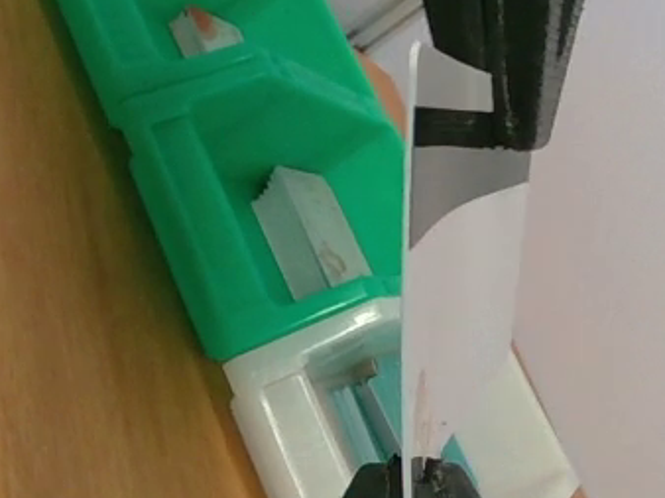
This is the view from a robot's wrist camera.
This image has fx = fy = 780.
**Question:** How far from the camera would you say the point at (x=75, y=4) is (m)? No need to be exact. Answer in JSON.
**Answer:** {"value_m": 0.35}

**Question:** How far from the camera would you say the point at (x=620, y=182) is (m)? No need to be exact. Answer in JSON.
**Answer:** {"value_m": 0.69}

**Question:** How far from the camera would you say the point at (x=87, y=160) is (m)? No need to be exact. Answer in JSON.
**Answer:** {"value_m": 0.35}

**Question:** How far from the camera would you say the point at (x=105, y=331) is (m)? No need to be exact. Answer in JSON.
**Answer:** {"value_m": 0.30}

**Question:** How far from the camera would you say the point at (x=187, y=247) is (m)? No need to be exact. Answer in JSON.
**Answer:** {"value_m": 0.32}

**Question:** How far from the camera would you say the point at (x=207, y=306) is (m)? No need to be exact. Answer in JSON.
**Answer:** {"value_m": 0.31}

